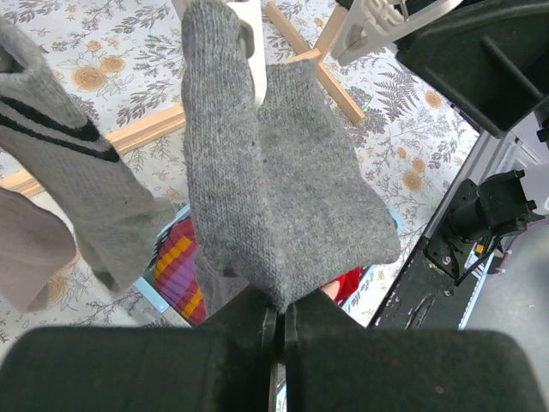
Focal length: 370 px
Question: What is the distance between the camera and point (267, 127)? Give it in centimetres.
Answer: The depth is 11.6 cm.

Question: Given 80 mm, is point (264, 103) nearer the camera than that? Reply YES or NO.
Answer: NO

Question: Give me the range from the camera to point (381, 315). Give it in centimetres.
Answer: Close to 52.6 cm.

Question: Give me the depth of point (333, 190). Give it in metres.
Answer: Roughly 0.116 m.

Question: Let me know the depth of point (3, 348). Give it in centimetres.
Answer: 38.2 cm or so.

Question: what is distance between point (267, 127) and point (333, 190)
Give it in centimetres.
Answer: Straight line: 2.9 cm.

